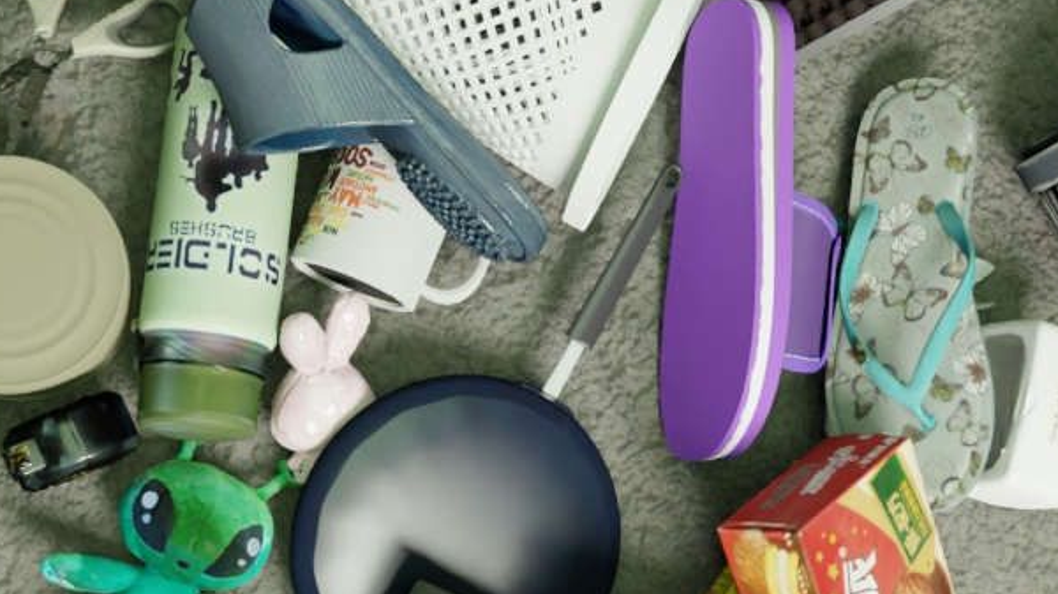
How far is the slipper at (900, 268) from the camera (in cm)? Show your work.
Edges: (932, 77), (932, 507)
Real span parallel to the image plane: about 25.5 cm
Span in the image = 507 - 77 = 430 px
Focal length: about 1620 px
Depth = focal length * real span / span in the image = 1620 * 25.5 / 430 = 96.1 cm
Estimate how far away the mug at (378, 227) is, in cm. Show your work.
Edges: (315, 198), (486, 274)
Real span parallel to the image plane: about 10.7 cm
Span in the image = sqrt((486 - 315)^2 + (274 - 198)^2) = 187 px
Depth = focal length * real span / span in the image = 1620 * 10.7 / 187 = 92.7 cm
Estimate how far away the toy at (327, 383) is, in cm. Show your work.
Edges: (350, 291), (297, 477)
Real span parallel to the image plane: about 11.0 cm
Span in the image = sqrt((350 - 297)^2 + (477 - 291)^2) = 193 px
Depth = focal length * real span / span in the image = 1620 * 11.0 / 193 = 92.3 cm
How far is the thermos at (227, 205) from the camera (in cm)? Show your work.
Edges: (195, 50), (144, 433)
Real span parallel to the image plane: about 21.5 cm
Span in the image = sqrt((195 - 144)^2 + (433 - 50)^2) = 386 px
Depth = focal length * real span / span in the image = 1620 * 21.5 / 386 = 90.2 cm
